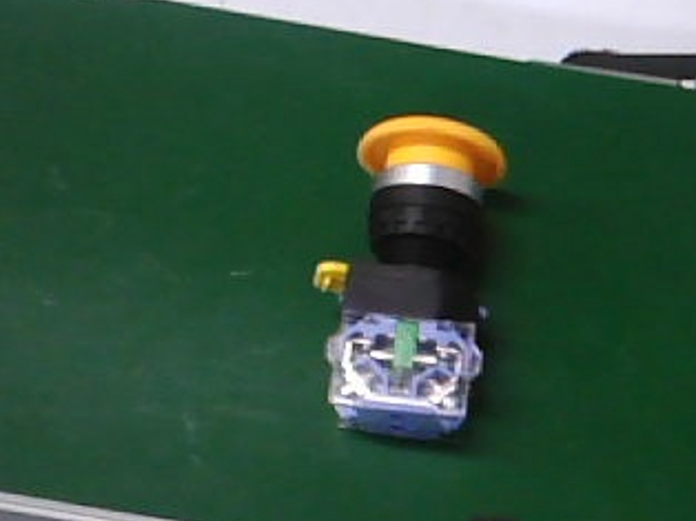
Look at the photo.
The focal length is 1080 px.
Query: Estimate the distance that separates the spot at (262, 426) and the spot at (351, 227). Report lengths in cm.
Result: 5.8 centimeters.
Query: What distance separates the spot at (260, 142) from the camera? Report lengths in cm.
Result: 30.3 centimeters.
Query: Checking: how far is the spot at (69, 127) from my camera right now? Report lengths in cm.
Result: 30.8 centimeters.
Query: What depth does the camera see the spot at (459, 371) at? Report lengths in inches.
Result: 10.2 inches.
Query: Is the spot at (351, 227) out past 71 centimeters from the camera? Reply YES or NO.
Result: NO.
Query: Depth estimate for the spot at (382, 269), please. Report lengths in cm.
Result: 27.2 centimeters.
